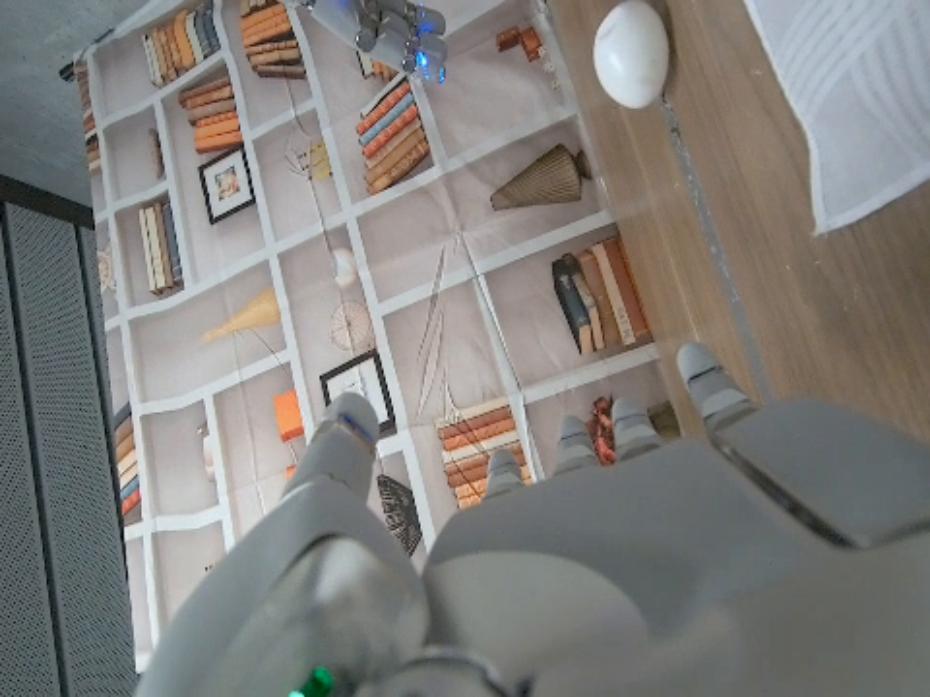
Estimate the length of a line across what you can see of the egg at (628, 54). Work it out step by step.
Real size ≈ 4.4 cm
Edge pixels: (593, 54), (667, 54)
Apparent size = 667 - 593 = 74 px
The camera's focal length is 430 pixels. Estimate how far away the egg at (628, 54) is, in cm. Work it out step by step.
Depth = focal length * real size / apparent size = 430 * 4.4 / 74 = 25.6 cm
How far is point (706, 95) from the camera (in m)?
0.244
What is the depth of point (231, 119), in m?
0.742
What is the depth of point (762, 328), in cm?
25.7
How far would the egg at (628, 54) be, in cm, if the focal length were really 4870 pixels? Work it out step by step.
Depth = focal length * real size / apparent size = 4870 * 4.4 / 74 = 289.6 cm
